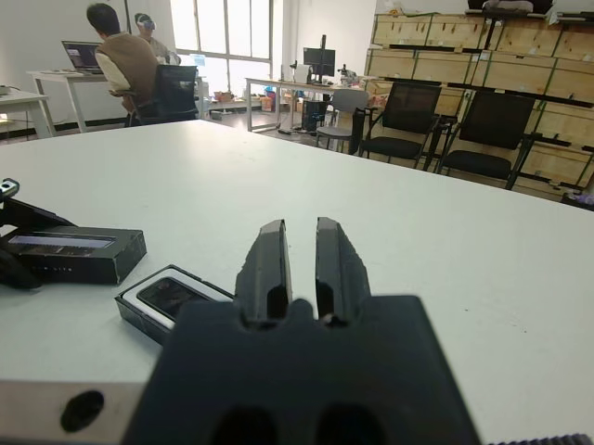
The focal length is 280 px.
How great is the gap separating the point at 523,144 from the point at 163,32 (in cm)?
409.3

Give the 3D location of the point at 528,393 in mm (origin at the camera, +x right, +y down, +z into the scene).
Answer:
(148, 104, 180)

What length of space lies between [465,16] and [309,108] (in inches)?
73.01

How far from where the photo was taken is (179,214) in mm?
353

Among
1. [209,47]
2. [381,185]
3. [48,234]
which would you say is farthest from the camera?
[209,47]

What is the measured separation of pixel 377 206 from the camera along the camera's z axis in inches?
17.20

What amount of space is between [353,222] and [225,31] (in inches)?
190.54

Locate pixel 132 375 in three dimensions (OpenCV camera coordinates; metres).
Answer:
(-0.108, 0.085, 0.169)

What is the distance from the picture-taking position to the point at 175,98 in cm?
205.9

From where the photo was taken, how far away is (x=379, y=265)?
29.4 cm

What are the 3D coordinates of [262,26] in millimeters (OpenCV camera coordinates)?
(-711, -3370, 4356)

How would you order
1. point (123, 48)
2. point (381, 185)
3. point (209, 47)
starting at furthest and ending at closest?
point (209, 47), point (123, 48), point (381, 185)

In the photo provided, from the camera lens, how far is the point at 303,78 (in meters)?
3.424

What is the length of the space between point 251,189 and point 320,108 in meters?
3.488

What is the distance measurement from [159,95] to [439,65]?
2410mm

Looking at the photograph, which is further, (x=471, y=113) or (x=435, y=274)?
(x=471, y=113)

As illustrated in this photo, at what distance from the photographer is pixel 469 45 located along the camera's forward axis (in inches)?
93.95

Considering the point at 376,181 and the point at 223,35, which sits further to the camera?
the point at 223,35

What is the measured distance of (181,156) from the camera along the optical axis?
1.928 feet

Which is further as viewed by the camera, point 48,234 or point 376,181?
point 376,181

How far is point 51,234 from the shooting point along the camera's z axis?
0.249 metres

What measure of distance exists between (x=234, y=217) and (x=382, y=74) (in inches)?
124.13

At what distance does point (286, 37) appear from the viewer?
4.353 metres
